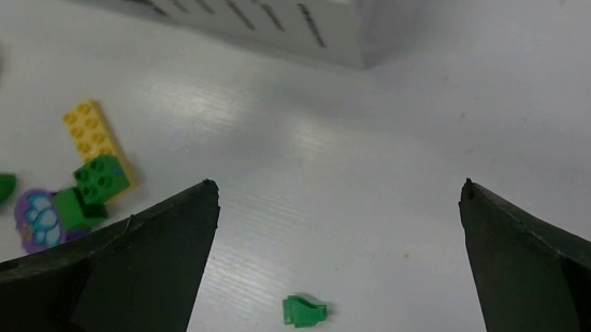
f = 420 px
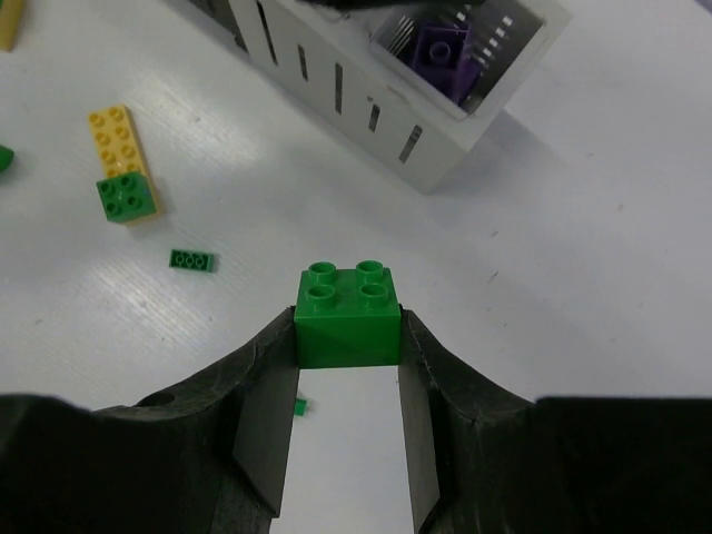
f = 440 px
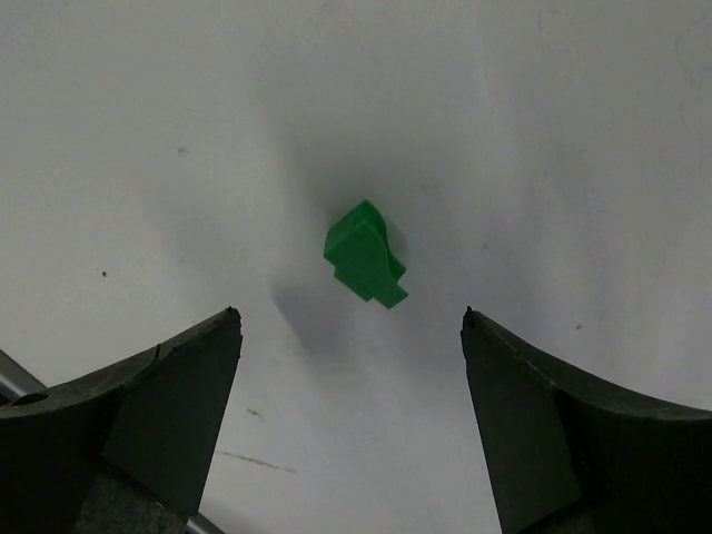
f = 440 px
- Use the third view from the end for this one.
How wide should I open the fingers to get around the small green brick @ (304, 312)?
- 21 millimetres
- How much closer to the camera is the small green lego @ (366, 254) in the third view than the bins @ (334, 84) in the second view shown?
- 154 millimetres
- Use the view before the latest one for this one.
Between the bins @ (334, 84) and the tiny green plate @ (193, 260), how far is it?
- 179 millimetres
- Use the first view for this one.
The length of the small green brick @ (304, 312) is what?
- 35 millimetres
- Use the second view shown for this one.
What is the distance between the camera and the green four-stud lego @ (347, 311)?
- 131 millimetres
